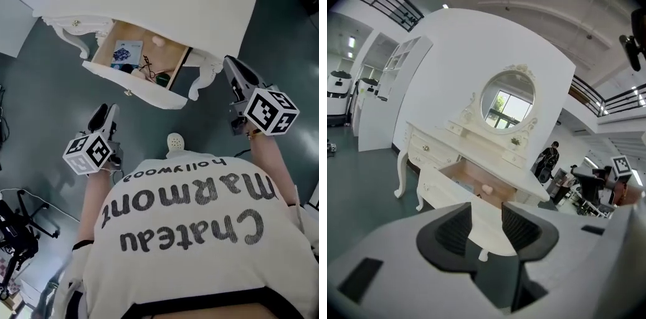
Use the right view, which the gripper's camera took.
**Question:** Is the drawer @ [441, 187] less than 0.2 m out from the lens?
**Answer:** no

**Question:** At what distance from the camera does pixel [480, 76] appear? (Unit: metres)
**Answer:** 0.717 m

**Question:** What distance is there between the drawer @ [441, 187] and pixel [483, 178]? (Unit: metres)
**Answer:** 0.273 m

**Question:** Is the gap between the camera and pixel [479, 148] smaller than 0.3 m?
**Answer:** no

